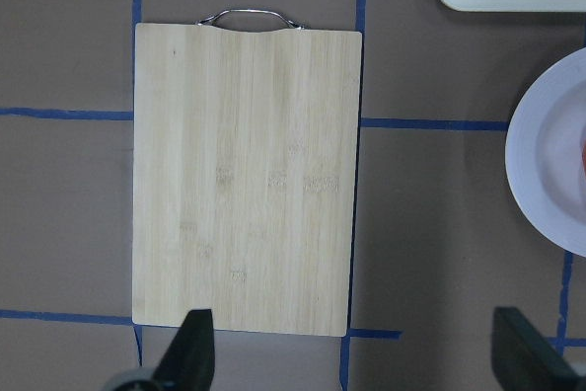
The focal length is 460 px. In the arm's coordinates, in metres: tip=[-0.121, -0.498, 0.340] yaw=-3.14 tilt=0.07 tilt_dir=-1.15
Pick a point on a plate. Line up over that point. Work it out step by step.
Plate: pixel (577, 100)
Where the gripper would land: (336, 193)
Gap right in the picture ≈ 0.245 m
Gap up in the picture ≈ 0.096 m
Picture right, in the arm's axes = (cos(yaw), sin(yaw)) = (cos(-3.14), sin(-3.14)) = (-1.000, -0.002)
Picture up, in the arm's axes = (-sin(yaw), cos(yaw)) = (0.002, -1.000)
Move = gap right * picture right + gap up * picture up = 0.245 * (-1.000, -0.002) + 0.096 * (0.002, -1.000) = (-0.245, -0.096) m
Goal = tip + move = (-0.121, -0.498) + (-0.245, -0.096) = (-0.366, -0.594) m
Distance to move = sqrt((-0.245)^2 + (-0.096)^2) = 0.263 m
Lined up before moving (within 0.02 m)? 0.263 >= 0.02, so no
